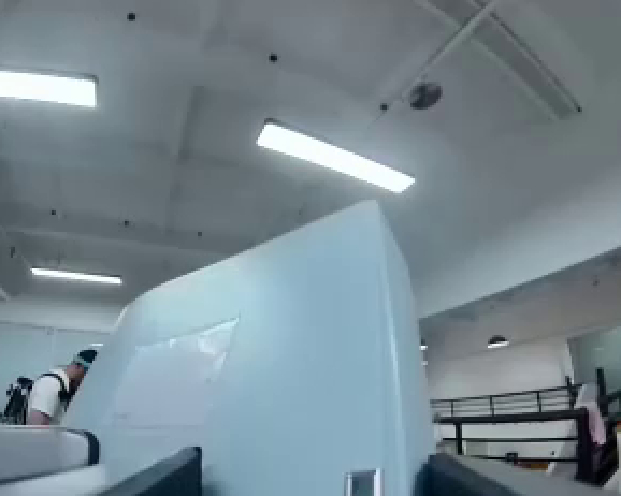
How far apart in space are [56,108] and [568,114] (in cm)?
482.7

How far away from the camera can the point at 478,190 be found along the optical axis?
11.034 feet

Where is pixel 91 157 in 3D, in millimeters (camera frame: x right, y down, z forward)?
(-2464, -1082, 3264)

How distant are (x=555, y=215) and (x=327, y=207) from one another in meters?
2.749

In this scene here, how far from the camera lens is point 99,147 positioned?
314.8cm

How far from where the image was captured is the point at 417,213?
4.115 m

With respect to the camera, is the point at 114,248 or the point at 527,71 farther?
the point at 114,248

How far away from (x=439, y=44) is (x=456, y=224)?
1.957m

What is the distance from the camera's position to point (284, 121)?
307.3cm

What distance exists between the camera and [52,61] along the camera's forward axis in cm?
216.4

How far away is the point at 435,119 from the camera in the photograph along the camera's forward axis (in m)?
2.995

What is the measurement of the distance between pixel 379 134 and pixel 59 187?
3.964 metres

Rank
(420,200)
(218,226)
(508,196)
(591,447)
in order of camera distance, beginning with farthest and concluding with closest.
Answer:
(218,226)
(420,200)
(508,196)
(591,447)

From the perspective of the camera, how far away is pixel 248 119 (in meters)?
3.035

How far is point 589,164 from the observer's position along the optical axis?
230.5 centimetres

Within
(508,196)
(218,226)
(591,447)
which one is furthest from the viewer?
(218,226)

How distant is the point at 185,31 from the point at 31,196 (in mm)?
3336

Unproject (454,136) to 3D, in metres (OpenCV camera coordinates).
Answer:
(1.481, -1.189, 3.177)

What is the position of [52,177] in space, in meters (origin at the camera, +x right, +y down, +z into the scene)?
(-3.168, -0.965, 3.407)

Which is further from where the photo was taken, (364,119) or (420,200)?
(420,200)

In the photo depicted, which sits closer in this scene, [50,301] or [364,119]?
[364,119]

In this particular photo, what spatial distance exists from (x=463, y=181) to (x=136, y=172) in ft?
12.483

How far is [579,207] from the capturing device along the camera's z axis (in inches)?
92.44
